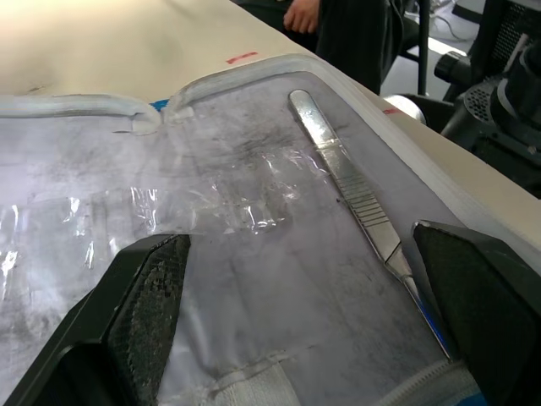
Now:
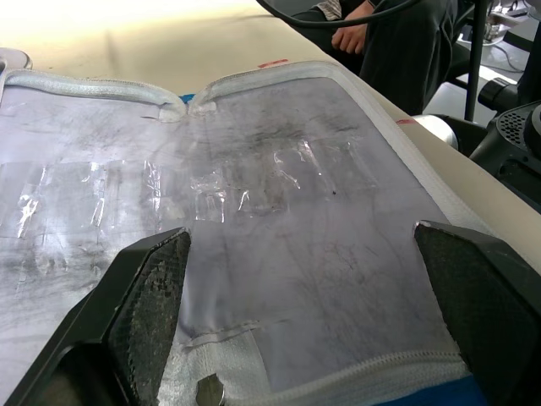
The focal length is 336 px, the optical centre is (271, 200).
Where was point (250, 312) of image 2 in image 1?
[275, 342]
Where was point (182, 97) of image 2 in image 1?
[154, 105]
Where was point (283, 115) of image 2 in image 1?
[268, 116]
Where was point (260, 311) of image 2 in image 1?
[285, 339]
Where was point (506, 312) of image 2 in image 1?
on the gripper
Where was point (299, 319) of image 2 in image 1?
[327, 342]
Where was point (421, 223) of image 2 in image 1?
on the gripper
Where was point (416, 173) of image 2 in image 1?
[415, 170]
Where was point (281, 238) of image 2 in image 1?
[292, 254]
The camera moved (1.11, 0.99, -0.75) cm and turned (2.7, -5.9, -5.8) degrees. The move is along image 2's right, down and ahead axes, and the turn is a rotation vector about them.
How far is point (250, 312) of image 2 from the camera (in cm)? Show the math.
Match in image 1: (275, 342)
Lens distortion: small
With the camera's turn undone = (275, 342) rotated by (-2.7, 5.9, 5.8) degrees = (295, 363)
Disparity in y = 363 - 312 = 51 px
Pixels from centre = 363 - 200 = 163 px
Depth = (focal length * move down - pixels from centre * move ahead) / disparity = (336 * 0.99 - 163 * (-0.75)) / 51 = (332.64 - (-122.25)) / 51 = 454.89 / 51 = 8.9 cm
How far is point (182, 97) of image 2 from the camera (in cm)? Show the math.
Match in image 1: (154, 105)
Lens distortion: small
With the camera's turn undone = (154, 105) rotated by (-2.7, 5.9, 5.8) degrees = (202, 115)
Disparity in x = 202 - 182 = 20 px
Pixels from centre = 202 - 271 = -69 px
Depth = (focal length * move right - pixels from centre * move ahead) / disparity = (336 * 1.11 - (-69) * (-0.75)) / 20 = (372.96 - 51.75) / 20 = 321.21 / 20 = 16.1 cm
